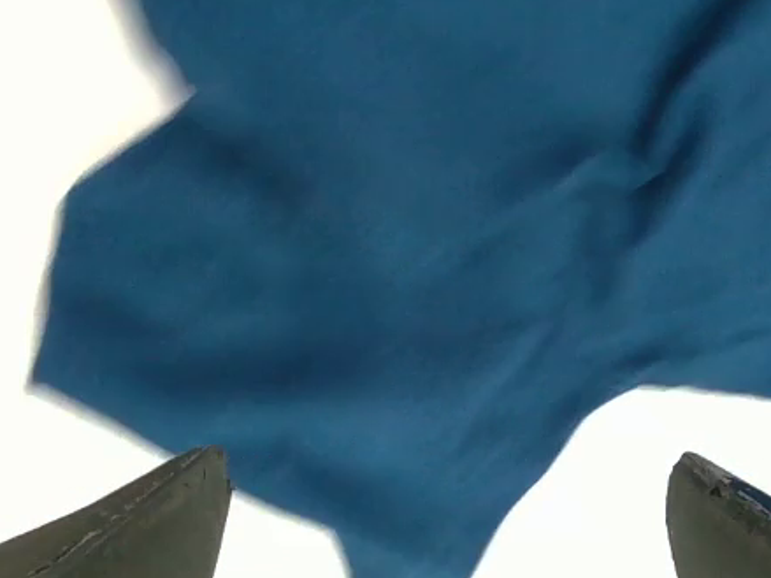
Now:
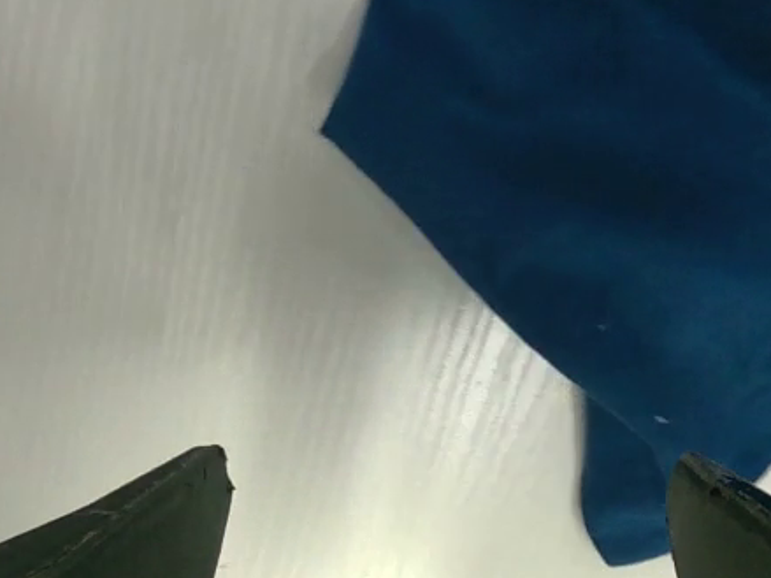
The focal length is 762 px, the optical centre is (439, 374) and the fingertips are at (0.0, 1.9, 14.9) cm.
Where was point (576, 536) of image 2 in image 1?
out of view
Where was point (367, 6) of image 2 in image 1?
[51, 282]
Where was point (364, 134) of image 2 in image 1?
[68, 371]
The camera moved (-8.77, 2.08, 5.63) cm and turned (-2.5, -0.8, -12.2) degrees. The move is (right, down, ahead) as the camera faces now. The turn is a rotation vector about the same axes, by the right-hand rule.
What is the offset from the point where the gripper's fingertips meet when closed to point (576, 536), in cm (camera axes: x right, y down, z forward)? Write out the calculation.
In image 1: out of view, so can't triangulate
Depth: about 23.1 cm
Right of the camera = (x - centre x) * depth / focal length = (576 - 439) * 23.1 / 762 = 4.2 cm
Down from the camera = (y - centre y) * depth / focal length = (536 - 374) * 23.1 / 762 = 4.9 cm
Offset = (right, down, depth) - fingertips = (4.2, 4.9, 23.1) - (0.0, 1.9, 14.9) = (4.2, 3.0, 8.2) cm
Would the fingertips close on that exact spot? no
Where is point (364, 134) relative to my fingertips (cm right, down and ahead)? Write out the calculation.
In image 1: (68, 371)
Lens distortion: small
Without the rotation = (68, 371) rotated by (2.5, 0.8, 12.2) degrees = (92, 261)
Parallax in x = 92 - 364 = -272 px
Pixels from centre = 92 - 439 = -347 px
Depth = (focal length * move right - pixels from centre * move ahead) / parallax = (762 * (-8.77) - (-347) * 5.63) / (-272) = (-6682.74 - (-1953.61)) / (-272) = -4729.13 / (-272) = 17.4 cm
Right of the camera = (x - centre x) * depth / focal length = (364 - 439) * 17.4 / 762 = -1.7 cm
Down from the camera = (y - centre y) * depth / focal length = (134 - 374) * 17.4 / 762 = -5.5 cm
Offset = (right, down, depth) - fingertips = (-1.7, -5.5, 17.4) - (0.0, 1.9, 14.9) = (-1.7, -7.4, 2.5) cm
Would the fingertips close on that exact spot? no
